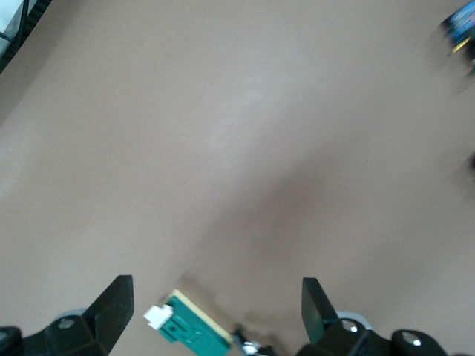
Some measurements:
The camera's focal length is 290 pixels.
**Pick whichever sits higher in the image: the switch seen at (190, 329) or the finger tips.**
The finger tips

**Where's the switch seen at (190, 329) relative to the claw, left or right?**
Left

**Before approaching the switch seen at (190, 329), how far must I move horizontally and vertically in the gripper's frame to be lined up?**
5.7 centimetres left; 18.1 centimetres down

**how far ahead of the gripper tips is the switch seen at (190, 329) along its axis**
Around 22.2 centimetres

